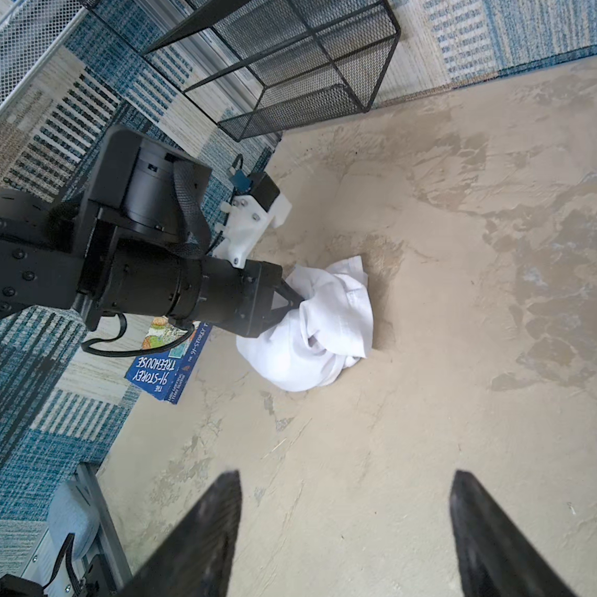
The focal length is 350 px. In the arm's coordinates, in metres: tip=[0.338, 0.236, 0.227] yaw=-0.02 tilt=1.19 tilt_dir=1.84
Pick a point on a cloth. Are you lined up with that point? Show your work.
Cloth: at (321, 338)
Going straight down, the gripper lands at: (525, 535)
Error right in the image ≈ -0.141 m
Error up in the image ≈ 0.164 m
Image right, in the arm's axes = (cos(yaw), sin(yaw)) = (cos(-0.02), sin(-0.02)) = (1.000, -0.020)
Image up, in the arm's axes = (-sin(yaw), cos(yaw)) = (0.020, 1.000)
Move = error right · image right + error up · image up = -0.141 · (1.000, -0.020) + 0.164 · (0.020, 1.000) = (-0.138, 0.167) m
Goal = tip + move = (0.338, 0.236) + (-0.138, 0.167) = (0.200, 0.403) m
Distance to move = √((-0.138)² + 0.167²) = 0.217 m
Lined up (within 0.02 m)? 0.217 ≥ 0.02, so no
